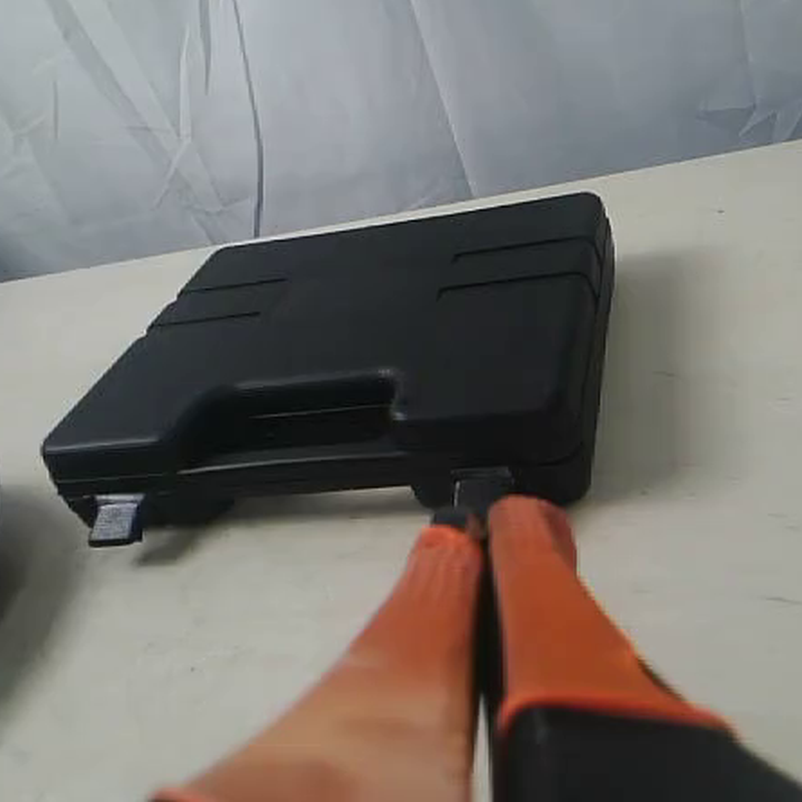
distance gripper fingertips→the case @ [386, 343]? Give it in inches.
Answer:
About 12.9 in.
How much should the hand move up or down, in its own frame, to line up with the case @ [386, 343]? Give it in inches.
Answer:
Down 3.4 in.
